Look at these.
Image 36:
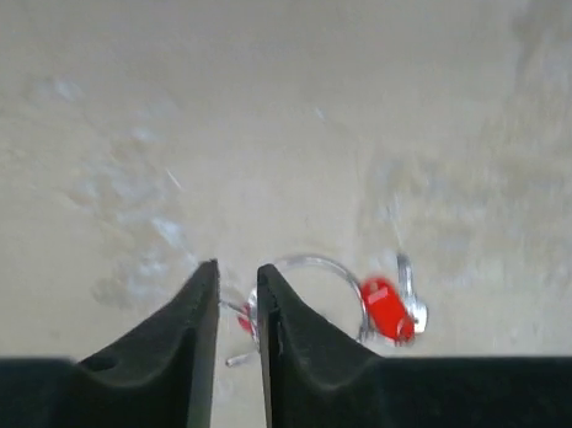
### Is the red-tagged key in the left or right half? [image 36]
right

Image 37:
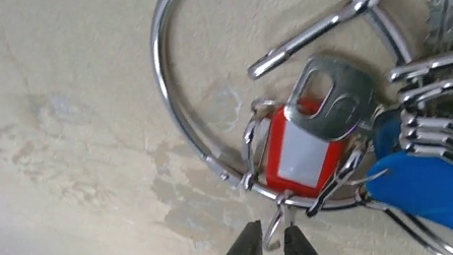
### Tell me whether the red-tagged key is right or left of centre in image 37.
right

